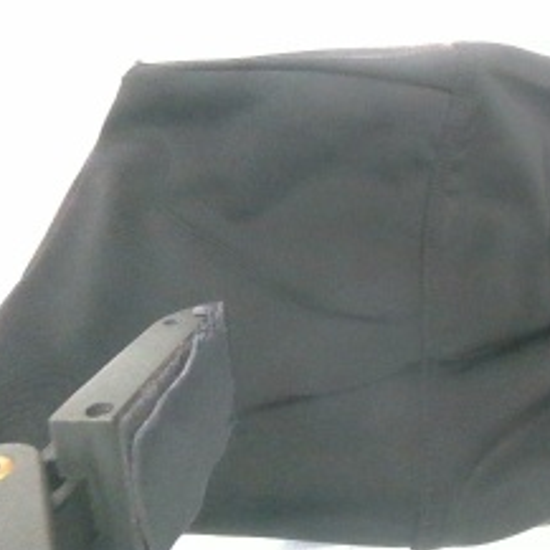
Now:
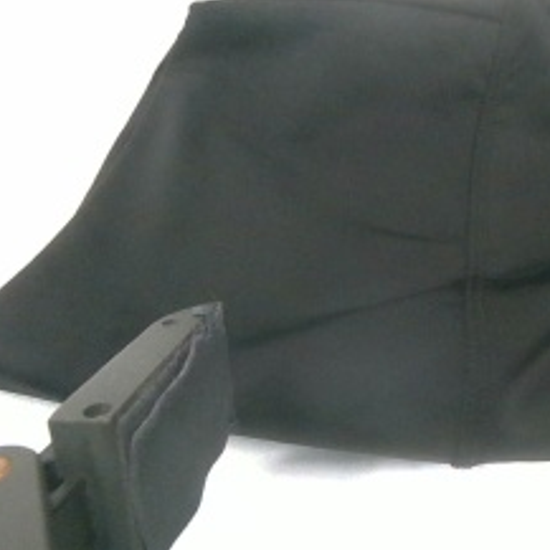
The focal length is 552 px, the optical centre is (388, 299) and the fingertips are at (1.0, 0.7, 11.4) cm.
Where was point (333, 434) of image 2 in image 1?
[290, 523]
